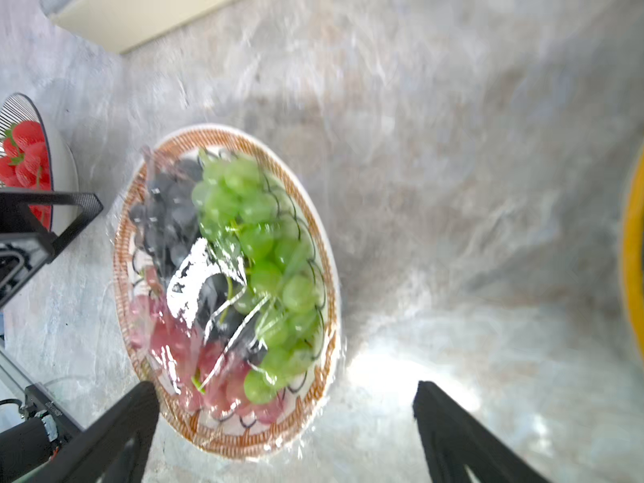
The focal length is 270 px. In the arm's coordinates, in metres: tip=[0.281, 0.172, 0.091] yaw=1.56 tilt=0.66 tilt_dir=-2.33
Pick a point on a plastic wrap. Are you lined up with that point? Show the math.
Plastic wrap: pixel (193, 276)
Going straight down, the gripper lands at: (337, 350)
Gap right in the picture ≈ -0.090 m
Gap up in the picture ≈ 0.028 m
Picture right, in the arm's axes = (cos(yaw), sin(yaw)) = (cos(1.56), sin(1.56)) = (0.011, 1.000)
Picture up, in the arm's axes = (-sin(yaw), cos(yaw)) = (-1.000, 0.011)
Move = gap right × picture right + gap up × picture up = -0.090 × (0.011, 1.000) + 0.028 × (-1.000, 0.011) = (-0.029, -0.090) m
Goal = tip + move = (0.281, 0.172) + (-0.029, -0.090) = (0.252, 0.082) m
Distance to move = √((-0.029)² + (-0.090)²) = 0.095 m
Lined up (within 0.02 m)? 0.095 ≥ 0.02, so no
